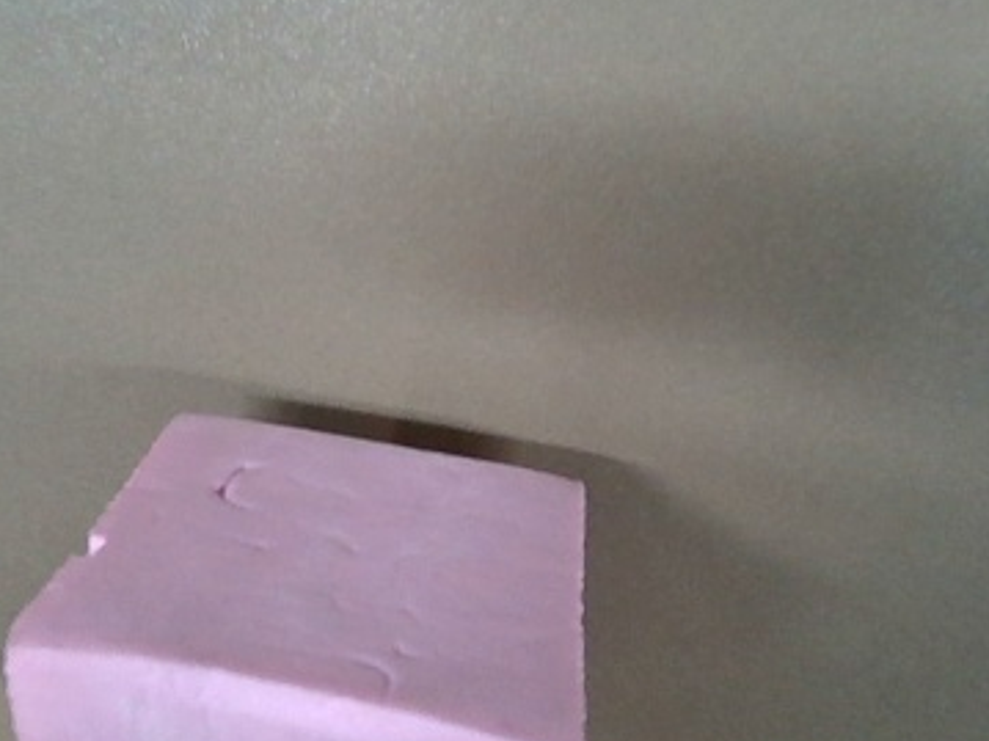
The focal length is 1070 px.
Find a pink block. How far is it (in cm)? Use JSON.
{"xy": [301, 695], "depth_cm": 10.9}
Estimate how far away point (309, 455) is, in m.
0.15
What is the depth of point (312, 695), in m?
0.11
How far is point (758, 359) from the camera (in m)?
0.17
